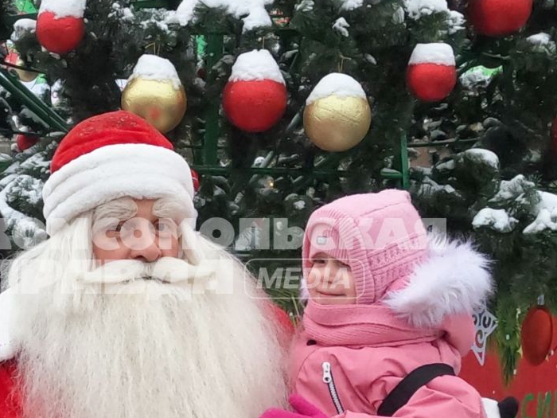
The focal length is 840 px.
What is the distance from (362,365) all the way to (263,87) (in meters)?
1.33

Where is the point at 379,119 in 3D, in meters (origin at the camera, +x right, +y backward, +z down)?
(0.35, -3.12, -0.31)

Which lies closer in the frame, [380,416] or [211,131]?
[380,416]

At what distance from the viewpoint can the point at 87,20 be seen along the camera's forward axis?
283 centimetres

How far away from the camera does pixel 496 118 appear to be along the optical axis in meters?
3.81

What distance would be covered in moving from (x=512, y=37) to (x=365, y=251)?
1829mm

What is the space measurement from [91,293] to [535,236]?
1838mm

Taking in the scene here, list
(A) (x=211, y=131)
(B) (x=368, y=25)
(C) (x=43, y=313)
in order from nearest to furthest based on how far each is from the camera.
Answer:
(C) (x=43, y=313)
(B) (x=368, y=25)
(A) (x=211, y=131)

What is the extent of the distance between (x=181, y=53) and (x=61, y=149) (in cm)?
133

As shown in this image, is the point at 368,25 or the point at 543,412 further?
the point at 543,412

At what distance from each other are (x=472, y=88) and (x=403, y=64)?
2.89 feet

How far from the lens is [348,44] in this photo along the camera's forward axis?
2874mm

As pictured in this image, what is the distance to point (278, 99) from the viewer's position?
9.40 ft

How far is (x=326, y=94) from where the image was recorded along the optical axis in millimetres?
2813

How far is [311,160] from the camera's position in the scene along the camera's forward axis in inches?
141

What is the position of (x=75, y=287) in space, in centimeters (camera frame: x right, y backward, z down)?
(-39, -157, 15)

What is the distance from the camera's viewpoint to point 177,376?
61.0 inches

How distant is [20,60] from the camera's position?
3820mm

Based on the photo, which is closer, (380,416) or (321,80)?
(380,416)

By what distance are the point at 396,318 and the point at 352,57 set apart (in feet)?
4.35

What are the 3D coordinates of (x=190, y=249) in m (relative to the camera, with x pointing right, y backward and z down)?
(-0.18, -1.72, 0.08)

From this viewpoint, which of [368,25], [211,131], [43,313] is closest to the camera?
[43,313]

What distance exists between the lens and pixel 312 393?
68.9 inches
